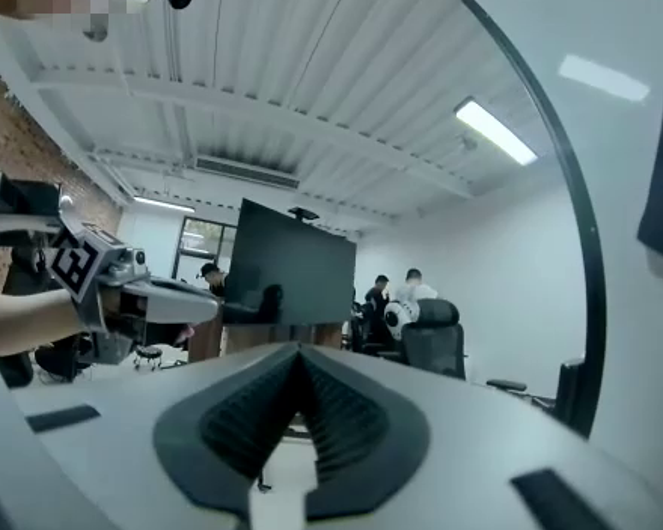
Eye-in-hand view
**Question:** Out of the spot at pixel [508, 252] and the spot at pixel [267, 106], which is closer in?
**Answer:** It looks like the spot at pixel [267, 106] is nearer.

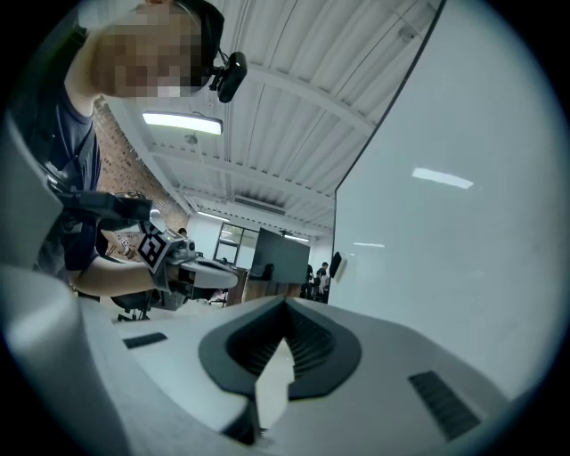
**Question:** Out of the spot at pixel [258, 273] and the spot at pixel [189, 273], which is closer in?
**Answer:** It looks like the spot at pixel [189, 273] is nearer.

